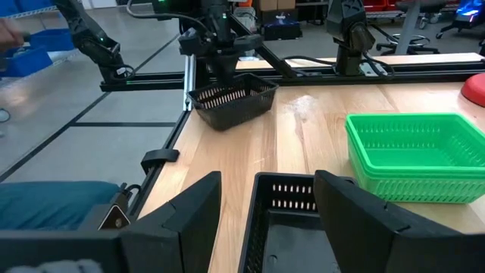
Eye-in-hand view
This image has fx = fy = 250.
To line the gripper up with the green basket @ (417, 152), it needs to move twenty-five centimetres to the right.
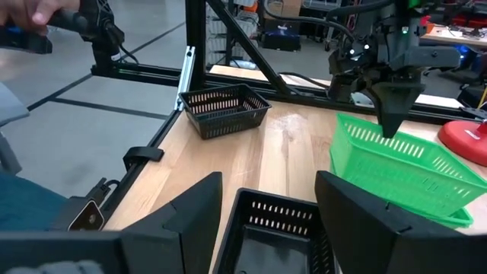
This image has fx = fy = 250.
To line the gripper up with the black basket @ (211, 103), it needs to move eight centimetres to the left.
